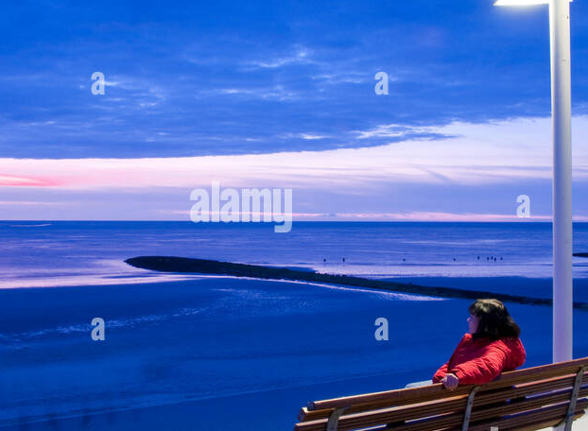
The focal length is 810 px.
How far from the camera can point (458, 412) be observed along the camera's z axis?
5.14 meters

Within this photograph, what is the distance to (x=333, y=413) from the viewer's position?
4354 mm

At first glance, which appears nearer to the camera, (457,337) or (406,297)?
(457,337)

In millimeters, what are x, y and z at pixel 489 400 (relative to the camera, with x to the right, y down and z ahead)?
(1258, 1200, 5276)

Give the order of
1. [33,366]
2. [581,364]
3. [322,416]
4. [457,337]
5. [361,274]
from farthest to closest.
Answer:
[361,274] > [457,337] > [33,366] > [581,364] > [322,416]

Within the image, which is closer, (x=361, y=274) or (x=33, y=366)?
(x=33, y=366)

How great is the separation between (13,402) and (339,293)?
17.8 meters

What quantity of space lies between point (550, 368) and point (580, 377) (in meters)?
0.48

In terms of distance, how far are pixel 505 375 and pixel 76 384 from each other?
857 centimetres

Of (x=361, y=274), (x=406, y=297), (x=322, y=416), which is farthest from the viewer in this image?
(x=361, y=274)

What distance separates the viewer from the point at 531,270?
134ft

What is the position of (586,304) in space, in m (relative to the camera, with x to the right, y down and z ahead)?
(8.57, 2.65, 24.30)

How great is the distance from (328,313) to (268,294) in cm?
586

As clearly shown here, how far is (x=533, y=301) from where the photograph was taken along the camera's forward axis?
84.4 ft

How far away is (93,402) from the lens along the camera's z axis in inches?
435

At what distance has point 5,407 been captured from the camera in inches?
421

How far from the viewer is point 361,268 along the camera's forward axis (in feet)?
138

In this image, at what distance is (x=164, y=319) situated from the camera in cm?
2031

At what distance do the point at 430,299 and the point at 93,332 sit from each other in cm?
1218

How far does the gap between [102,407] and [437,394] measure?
6943 millimetres

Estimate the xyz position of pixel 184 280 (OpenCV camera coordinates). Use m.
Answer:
(-4.58, 2.72, 33.49)

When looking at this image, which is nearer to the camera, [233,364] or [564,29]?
[564,29]

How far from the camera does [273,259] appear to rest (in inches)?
2024
